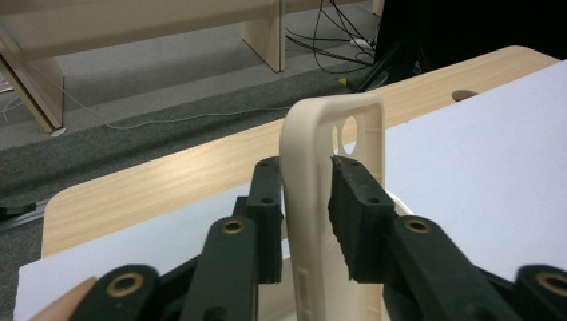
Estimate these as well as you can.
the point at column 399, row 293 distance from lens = 6.8 centimetres
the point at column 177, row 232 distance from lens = 25.3 centimetres
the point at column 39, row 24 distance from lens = 116.8 centimetres
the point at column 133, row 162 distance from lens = 126.3 centimetres
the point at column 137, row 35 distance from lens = 134.5 centimetres
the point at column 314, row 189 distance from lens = 9.7 centimetres
